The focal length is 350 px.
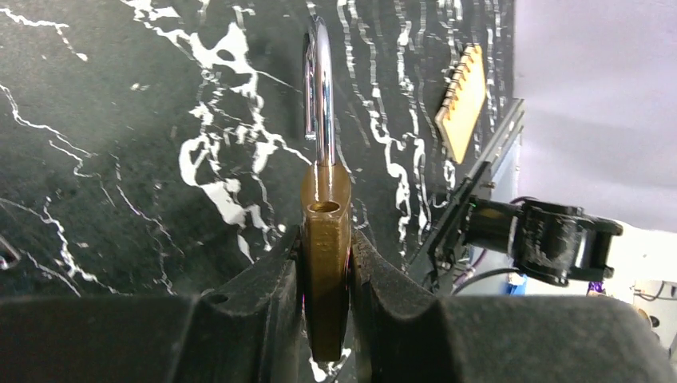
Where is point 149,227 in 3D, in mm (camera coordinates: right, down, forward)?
(-74, 13, 140)

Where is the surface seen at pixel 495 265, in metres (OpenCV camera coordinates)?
(0.312, 0.135, 0.657)

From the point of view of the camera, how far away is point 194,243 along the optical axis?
157 mm

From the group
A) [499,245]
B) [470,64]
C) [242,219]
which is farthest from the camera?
[499,245]

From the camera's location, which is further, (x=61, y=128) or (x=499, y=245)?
(x=499, y=245)

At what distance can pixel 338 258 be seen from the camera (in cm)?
10.4

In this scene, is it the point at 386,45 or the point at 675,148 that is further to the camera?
the point at 675,148

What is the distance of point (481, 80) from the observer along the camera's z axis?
394 mm

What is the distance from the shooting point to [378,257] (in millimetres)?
107

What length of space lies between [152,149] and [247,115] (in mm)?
49

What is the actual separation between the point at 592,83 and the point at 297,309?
609 mm

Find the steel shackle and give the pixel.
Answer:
(320, 96)

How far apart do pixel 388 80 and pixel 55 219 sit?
222 mm

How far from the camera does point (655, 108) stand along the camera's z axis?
493mm

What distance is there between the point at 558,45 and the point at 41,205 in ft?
2.084

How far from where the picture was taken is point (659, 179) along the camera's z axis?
1.789 ft

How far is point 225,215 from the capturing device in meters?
0.168

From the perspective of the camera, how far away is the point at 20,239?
10.8 centimetres
